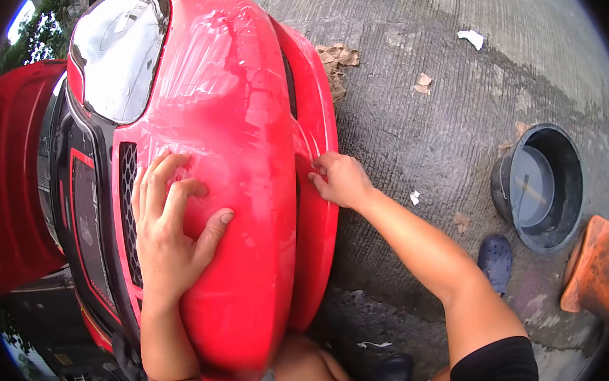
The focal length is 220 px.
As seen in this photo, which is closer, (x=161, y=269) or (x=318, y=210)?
(x=161, y=269)

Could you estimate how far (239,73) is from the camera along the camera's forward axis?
244mm

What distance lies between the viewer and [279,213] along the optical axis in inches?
10.94

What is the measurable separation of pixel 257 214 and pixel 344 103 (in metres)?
0.555

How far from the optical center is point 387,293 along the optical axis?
63.3cm

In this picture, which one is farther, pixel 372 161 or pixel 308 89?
pixel 372 161

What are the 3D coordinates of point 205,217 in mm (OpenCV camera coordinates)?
(-118, 32, 239)

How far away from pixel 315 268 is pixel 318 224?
110 millimetres

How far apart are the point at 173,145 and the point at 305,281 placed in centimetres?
42.1

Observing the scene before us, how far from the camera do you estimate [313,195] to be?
1.599 ft

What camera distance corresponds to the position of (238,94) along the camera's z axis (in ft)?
0.800

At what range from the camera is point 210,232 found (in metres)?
0.221

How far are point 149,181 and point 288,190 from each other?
0.596 ft

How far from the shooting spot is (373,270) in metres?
0.656

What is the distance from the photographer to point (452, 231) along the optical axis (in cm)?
52.9

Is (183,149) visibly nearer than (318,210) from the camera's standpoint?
Yes

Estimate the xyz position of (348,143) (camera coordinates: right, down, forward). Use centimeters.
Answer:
(14.0, -14.9, 67.7)

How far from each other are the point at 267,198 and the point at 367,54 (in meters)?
0.641

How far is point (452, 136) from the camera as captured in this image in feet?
1.687

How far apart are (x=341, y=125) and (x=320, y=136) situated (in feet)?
0.806

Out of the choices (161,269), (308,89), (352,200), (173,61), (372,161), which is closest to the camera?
(161,269)

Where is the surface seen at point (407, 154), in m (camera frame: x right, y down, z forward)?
(0.305, -0.106, 0.590)

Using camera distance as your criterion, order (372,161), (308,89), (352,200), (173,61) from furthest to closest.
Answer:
1. (372,161)
2. (308,89)
3. (352,200)
4. (173,61)
